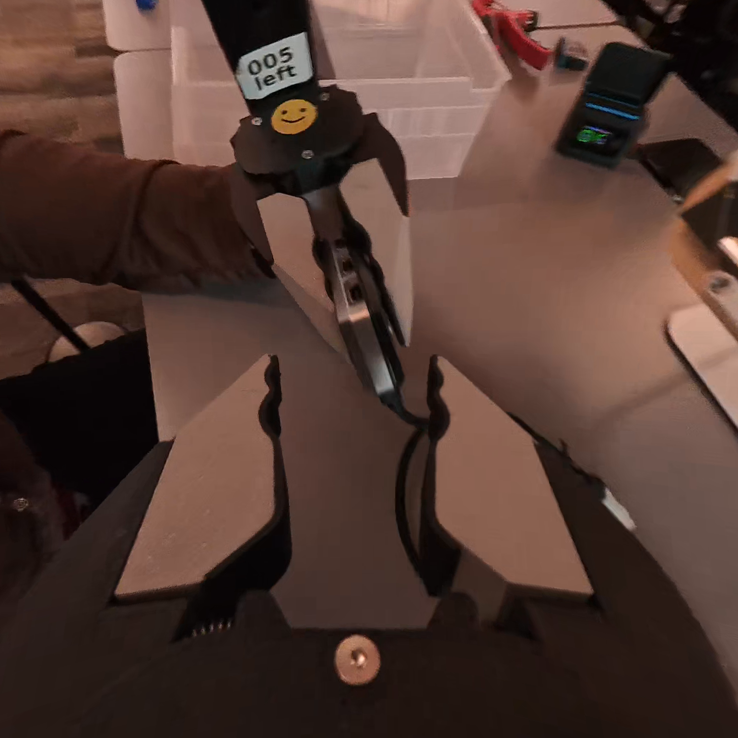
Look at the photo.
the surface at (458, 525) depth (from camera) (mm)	71
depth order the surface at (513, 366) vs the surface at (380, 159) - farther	surface at (513, 366)
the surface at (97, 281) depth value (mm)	329
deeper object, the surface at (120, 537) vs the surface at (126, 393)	surface at (126, 393)
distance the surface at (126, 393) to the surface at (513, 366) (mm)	422
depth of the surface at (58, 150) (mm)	302
